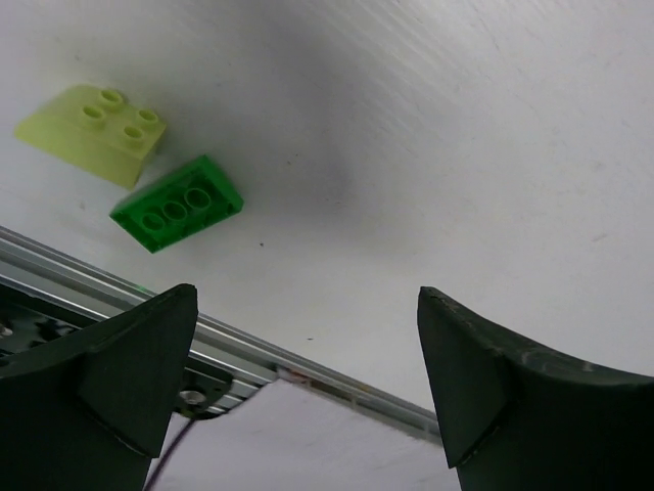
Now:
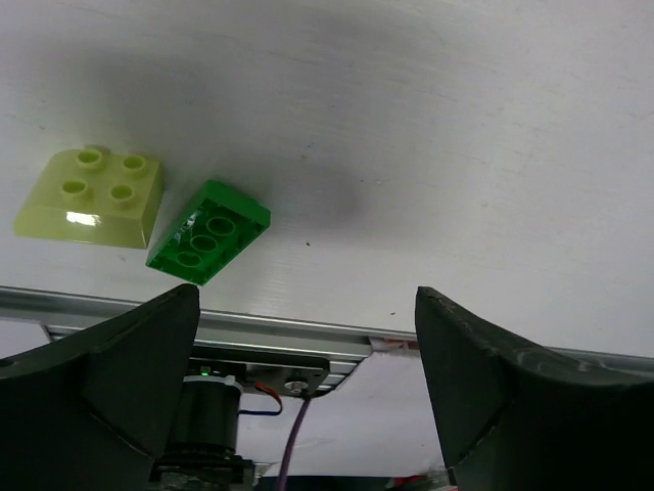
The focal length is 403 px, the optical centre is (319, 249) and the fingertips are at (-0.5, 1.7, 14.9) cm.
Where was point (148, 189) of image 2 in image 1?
[153, 142]
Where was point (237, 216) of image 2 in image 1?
[215, 194]
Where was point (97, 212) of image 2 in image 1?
[104, 141]
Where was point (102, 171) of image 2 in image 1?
[117, 112]
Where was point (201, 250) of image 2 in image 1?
[169, 216]
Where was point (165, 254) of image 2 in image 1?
[131, 211]
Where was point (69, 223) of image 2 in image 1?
[74, 142]
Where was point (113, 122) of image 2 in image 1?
[144, 77]
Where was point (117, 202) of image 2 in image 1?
[127, 138]
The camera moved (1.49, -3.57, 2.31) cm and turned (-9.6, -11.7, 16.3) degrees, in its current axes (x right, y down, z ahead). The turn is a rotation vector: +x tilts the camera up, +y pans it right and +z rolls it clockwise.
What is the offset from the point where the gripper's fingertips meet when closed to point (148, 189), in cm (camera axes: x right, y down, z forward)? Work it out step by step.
In image 1: (153, 142)
Lens distortion: small
With the camera's turn undone = (153, 142) rotated by (9.6, 11.7, -16.3) degrees = (205, 116)
Shift in y = 116 − 189 = -73 px
Pixels from centre = 116 − 249 = -133 px
Depth = (focal length × move down − pixels from centre × move ahead) / shift = (403 × (-3.57) − (-133) × 2.31) / (-73) = (-1438.71 − (-307.23)) / (-73) = -1131.48 / (-73) = 15.5 cm
Right of the camera = (x − centre x) × depth / focal length = (148 − 319) × 15.5 / 403 = -6.6 cm
Down from the camera = (y − centre y) × depth / focal length = (189 − 249) × 15.5 / 403 = -2.3 cm
Offset = (right, down, depth) − fingertips = (-6.6, -2.3, 15.5) − (-0.5, 1.7, 14.9) = (-6.1, -4.0, 0.6) cm
Between the fingers? no
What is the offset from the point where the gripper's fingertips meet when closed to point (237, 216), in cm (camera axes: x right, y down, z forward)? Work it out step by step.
In image 1: (215, 194)
Lens distortion: small
With the camera's turn undone = (215, 194) rotated by (9.6, 11.7, -16.3) degrees = (276, 147)
Shift in y = 147 − 216 = -69 px
Pixels from centre = 147 − 249 = -102 px
Depth = (focal length × move down − pixels from centre × move ahead) / shift = (403 × (-3.57) − (-102) × 2.31) / (-69) = (-1438.71 − (-235.62)) / (-69) = -1203.09 / (-69) = 17.4 cm
Right of the camera = (x − centre x) × depth / focal length = (237 − 319) × 17.4 / 403 = -3.5 cm
Down from the camera = (y − centre y) × depth / focal length = (216 − 249) × 17.4 / 403 = -1.4 cm
Offset = (right, down, depth) − fingertips = (-3.5, -1.4, 17.4) − (-0.5, 1.7, 14.9) = (-3.0, -3.1, 2.5) cm
Between the fingers? no
